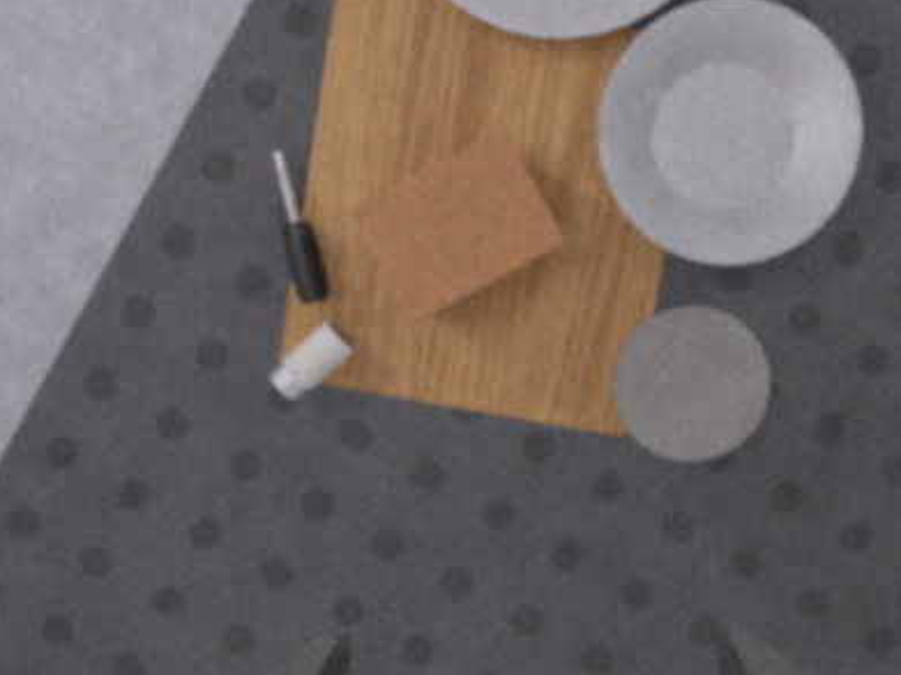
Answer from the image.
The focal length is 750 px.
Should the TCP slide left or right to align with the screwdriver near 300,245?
left
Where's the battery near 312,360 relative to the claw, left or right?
left
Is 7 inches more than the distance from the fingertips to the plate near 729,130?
no
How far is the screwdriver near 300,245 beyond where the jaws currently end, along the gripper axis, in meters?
0.364 meters
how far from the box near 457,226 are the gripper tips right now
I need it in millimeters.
310 millimeters
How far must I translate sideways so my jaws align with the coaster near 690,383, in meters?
0.105 meters to the right
